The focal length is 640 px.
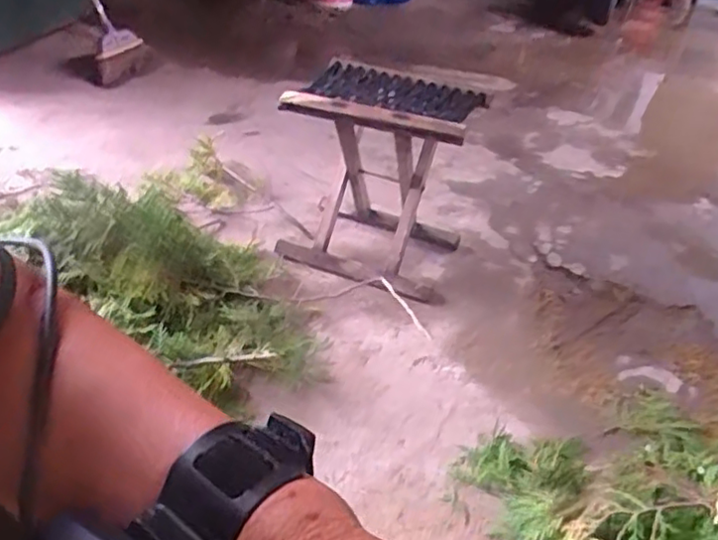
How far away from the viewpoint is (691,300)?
1.32 m

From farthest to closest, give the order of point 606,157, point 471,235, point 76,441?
point 606,157
point 471,235
point 76,441

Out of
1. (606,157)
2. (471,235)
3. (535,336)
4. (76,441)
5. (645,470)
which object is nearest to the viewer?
(76,441)

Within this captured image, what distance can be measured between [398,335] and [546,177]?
1.01m

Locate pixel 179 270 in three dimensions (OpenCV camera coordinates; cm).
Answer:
(-27.6, 0.1, 98.8)

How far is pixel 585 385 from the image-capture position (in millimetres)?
1029

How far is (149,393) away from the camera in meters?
0.25

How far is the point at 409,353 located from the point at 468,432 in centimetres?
18.7

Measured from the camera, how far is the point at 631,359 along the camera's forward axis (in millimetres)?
1108

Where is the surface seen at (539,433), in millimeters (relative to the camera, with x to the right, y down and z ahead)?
(260, 234, 925)

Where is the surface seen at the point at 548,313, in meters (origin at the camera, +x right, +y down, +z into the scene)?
(0.362, 0.082, 1.228)

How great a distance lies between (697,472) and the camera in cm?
88.2

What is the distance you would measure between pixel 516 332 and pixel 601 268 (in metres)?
0.32

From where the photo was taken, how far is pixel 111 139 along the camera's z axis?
5.394 ft

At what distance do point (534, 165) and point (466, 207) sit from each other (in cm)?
48.3

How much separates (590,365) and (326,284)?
0.48 metres

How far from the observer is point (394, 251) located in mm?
1208

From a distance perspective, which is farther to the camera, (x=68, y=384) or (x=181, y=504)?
(x=68, y=384)

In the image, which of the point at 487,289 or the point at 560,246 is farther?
the point at 560,246

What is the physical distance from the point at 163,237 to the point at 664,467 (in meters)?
0.78

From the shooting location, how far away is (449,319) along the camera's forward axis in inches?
43.75

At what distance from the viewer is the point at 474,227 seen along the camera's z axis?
1475 millimetres

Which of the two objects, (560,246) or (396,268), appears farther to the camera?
(560,246)
